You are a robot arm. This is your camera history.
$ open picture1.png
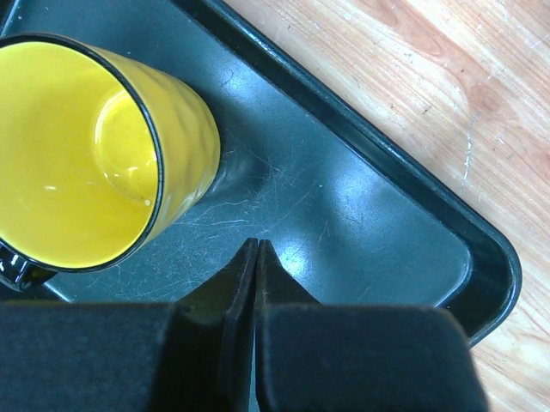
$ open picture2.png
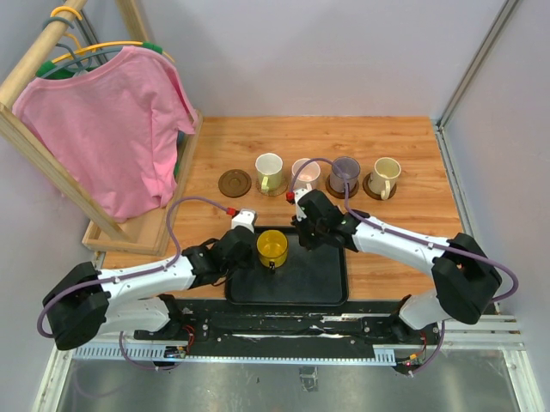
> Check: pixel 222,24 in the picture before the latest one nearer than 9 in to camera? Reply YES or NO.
YES
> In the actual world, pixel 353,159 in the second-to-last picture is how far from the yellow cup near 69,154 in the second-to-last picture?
5.9 in
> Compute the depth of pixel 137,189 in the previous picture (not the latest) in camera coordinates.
7.6 in
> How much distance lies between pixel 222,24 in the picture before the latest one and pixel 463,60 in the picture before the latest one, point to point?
4.9 in
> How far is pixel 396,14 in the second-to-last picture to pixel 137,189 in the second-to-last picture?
6.6 in
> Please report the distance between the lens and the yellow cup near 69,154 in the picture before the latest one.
6.7 in
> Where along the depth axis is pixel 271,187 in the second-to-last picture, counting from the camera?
7.9 in
